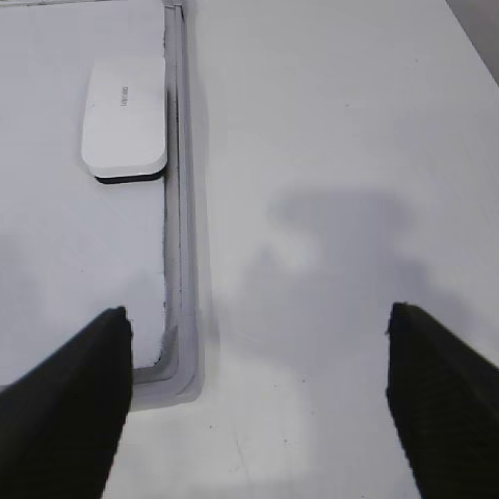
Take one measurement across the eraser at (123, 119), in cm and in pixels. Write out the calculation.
True size: about 6.2 cm
Endpoints: (84, 120), (166, 118)
Size in pixels = sqrt((166 - 84)^2 + (120 - 118)^2) = 82 px
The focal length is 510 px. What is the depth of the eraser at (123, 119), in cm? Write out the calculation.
Distance = focal length * true size / size in pixels = 510 * 6.2 / 82 = 38.6 cm
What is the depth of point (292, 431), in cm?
29.4
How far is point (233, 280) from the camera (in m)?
0.352
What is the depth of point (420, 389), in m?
0.100
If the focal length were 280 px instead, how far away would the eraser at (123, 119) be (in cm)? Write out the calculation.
Distance = focal length * true size / size in pixels = 280 * 6.2 / 82 = 21.2 cm
